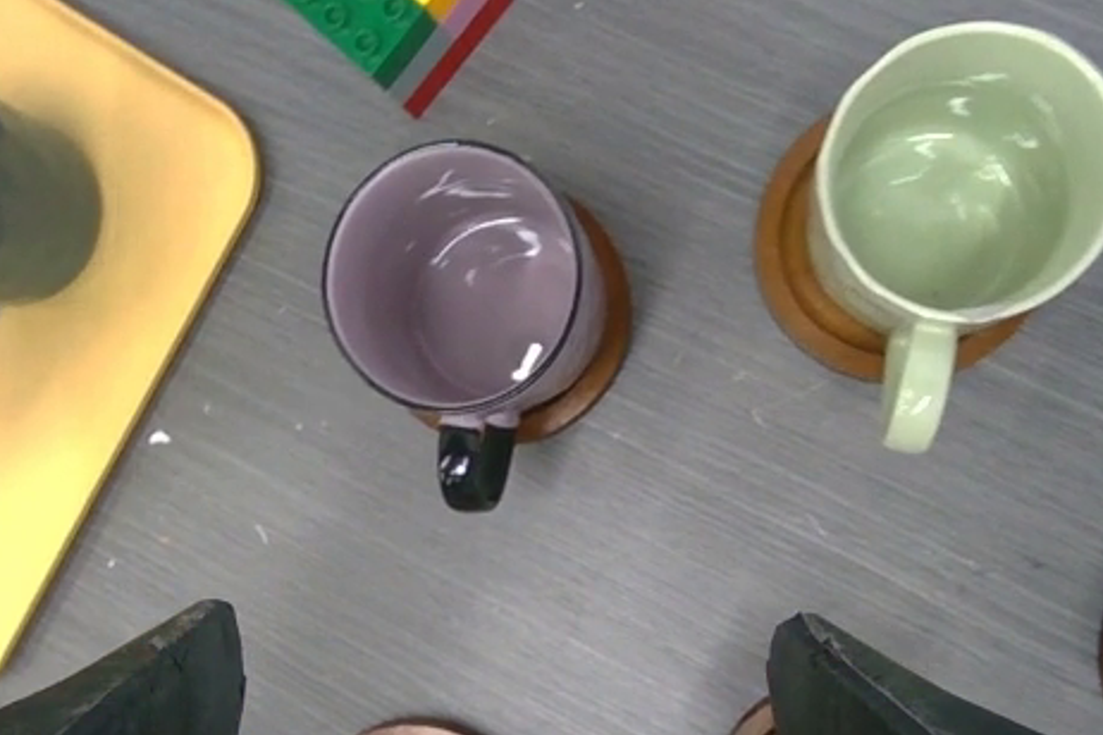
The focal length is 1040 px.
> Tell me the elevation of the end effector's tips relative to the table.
28.1 cm
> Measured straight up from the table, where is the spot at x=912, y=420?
8.8 cm
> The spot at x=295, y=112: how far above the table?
0.0 cm
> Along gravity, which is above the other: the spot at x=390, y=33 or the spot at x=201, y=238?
The spot at x=390, y=33
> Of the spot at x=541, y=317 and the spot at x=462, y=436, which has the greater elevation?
The spot at x=462, y=436
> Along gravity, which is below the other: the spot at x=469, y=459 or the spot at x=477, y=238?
The spot at x=477, y=238
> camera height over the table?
42.6 cm
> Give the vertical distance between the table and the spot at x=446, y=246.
1.9 cm
